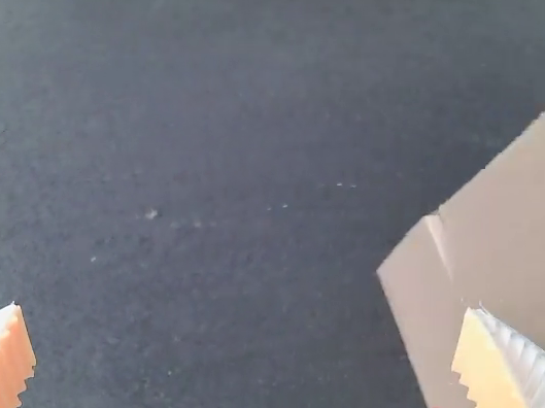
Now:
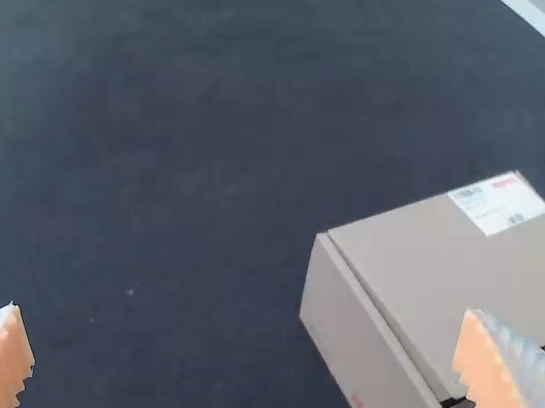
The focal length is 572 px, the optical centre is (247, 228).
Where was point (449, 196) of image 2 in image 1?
out of view
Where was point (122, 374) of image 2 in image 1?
[134, 346]
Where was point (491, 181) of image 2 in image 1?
out of view
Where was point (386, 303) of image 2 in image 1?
hidden
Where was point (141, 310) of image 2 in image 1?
[165, 245]
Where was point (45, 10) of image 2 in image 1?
out of view
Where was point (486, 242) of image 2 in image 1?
out of view
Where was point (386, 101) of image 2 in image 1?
out of view
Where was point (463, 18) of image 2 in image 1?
out of view
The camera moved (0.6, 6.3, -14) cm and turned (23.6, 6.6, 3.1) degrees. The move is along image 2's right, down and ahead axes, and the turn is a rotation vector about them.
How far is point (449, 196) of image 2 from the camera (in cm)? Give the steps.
In image 1: out of view, so can't triangulate
Estimated depth ≈ 34.3 cm
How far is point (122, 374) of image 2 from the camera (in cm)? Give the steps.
In image 1: (134, 346)
Lens distortion: too large to triangulate
Estimated depth ≈ 34.8 cm
